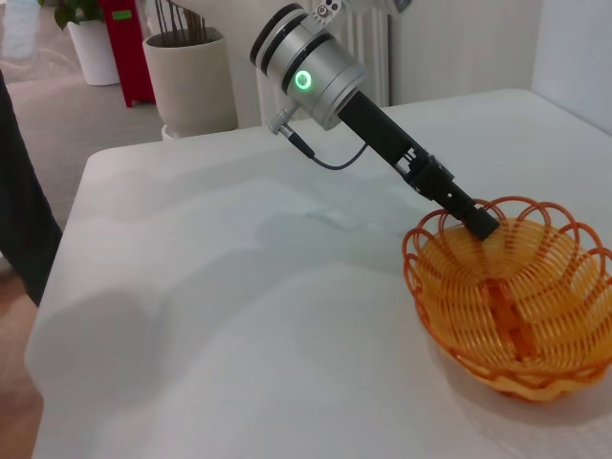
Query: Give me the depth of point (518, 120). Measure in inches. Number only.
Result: 28
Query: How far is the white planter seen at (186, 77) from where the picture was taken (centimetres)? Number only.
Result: 219
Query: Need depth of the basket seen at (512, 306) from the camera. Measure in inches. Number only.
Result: 16
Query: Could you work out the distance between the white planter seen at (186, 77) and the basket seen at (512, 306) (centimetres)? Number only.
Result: 200
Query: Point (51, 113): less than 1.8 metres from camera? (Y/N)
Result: N.
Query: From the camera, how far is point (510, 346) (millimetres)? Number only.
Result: 369
